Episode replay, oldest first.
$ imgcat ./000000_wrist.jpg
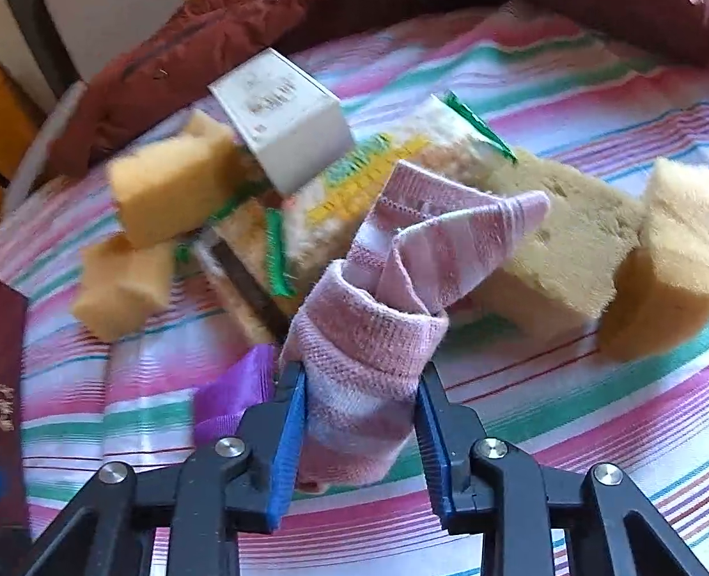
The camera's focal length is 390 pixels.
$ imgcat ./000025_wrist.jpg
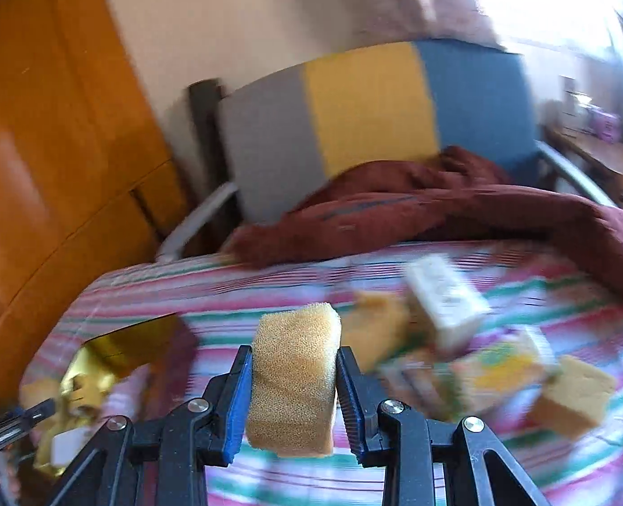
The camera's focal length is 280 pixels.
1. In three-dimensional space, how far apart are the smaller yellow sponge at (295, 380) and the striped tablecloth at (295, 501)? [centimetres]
16.8 centimeters
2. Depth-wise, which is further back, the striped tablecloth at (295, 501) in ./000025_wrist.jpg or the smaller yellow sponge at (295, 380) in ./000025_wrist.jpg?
the striped tablecloth
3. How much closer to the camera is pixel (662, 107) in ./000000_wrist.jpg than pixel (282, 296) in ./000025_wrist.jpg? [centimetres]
20.6 centimeters
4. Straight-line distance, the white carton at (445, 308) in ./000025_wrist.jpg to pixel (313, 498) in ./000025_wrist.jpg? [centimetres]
20.6 centimeters
